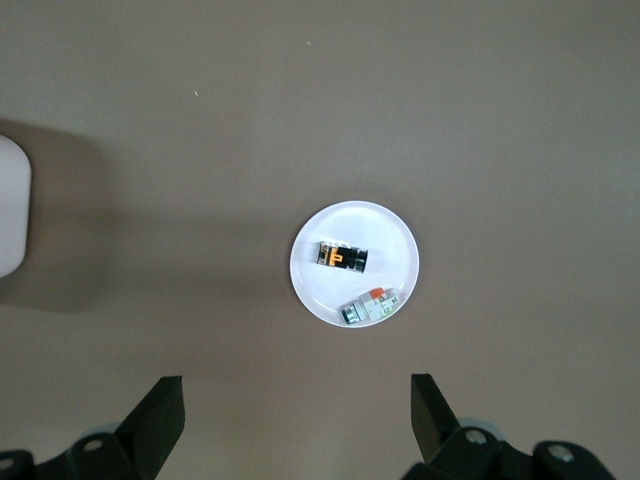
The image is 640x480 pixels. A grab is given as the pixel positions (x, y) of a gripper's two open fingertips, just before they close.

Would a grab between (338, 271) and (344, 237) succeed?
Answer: Yes

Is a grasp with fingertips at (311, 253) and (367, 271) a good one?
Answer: Yes

